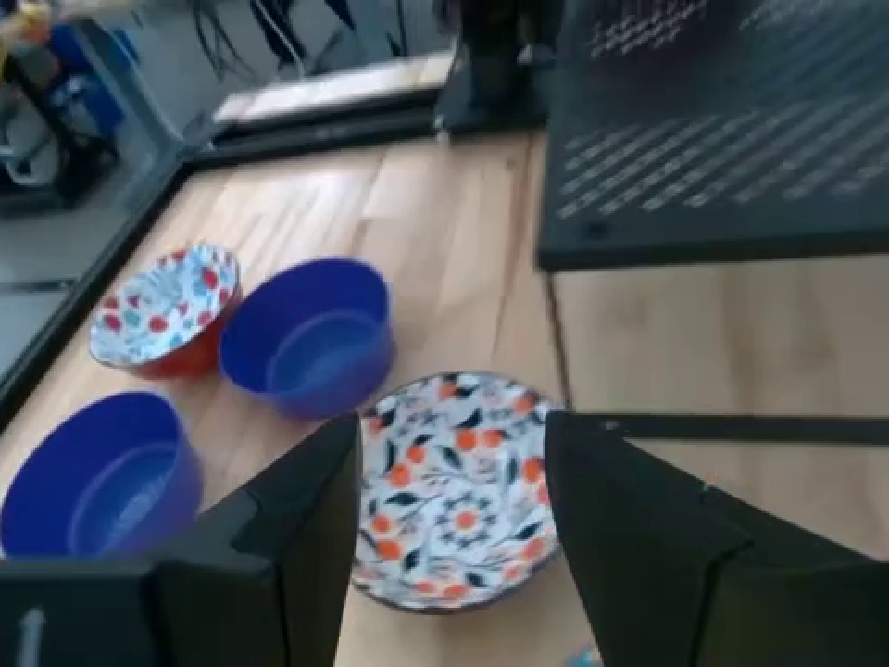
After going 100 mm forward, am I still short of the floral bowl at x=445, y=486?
Yes
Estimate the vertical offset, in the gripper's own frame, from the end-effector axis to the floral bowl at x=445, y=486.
Down 127 mm
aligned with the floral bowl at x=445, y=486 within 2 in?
No
